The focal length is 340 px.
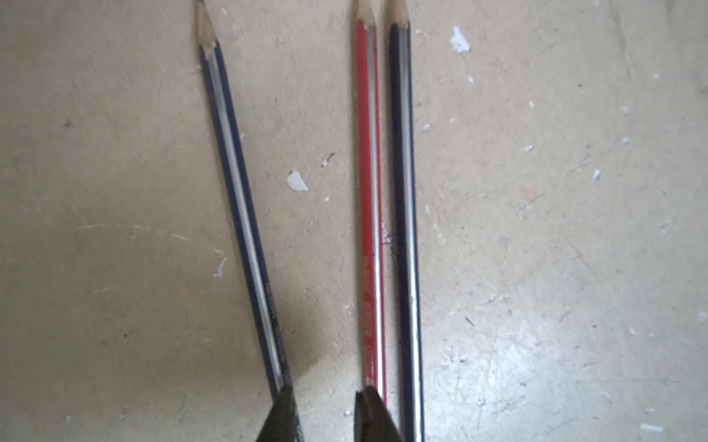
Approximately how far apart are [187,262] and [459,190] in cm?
9.5

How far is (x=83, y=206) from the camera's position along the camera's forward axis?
10.2 centimetres

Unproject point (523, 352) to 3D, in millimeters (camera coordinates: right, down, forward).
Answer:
(60, 44, 128)

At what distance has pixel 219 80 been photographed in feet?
0.349

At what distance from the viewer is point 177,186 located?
0.106 metres

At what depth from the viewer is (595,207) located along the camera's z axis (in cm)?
12.9

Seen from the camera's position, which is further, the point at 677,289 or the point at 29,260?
the point at 677,289

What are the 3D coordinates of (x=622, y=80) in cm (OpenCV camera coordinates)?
(9.5, -4.7, 12.9)

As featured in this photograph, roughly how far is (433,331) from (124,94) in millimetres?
127

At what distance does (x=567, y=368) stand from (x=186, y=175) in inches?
5.86

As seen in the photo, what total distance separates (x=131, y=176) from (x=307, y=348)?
79 mm

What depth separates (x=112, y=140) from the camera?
103 mm

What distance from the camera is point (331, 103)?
0.369 ft

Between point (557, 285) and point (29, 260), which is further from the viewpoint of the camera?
point (557, 285)

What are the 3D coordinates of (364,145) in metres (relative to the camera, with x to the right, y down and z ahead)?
(0.003, -0.024, 0.113)

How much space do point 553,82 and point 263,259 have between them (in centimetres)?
11.6

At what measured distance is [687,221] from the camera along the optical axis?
0.135 metres

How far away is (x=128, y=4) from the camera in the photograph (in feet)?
0.333

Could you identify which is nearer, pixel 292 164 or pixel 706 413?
pixel 292 164

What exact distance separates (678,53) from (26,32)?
222mm

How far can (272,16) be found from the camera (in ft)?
0.356
